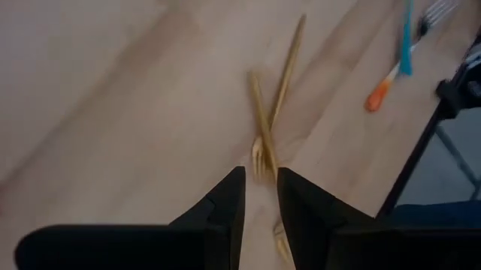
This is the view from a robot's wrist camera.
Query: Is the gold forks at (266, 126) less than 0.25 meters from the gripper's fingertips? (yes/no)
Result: Yes
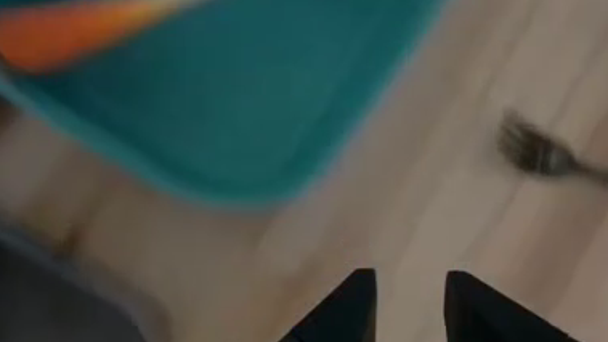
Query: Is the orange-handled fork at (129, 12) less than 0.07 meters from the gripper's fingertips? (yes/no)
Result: No
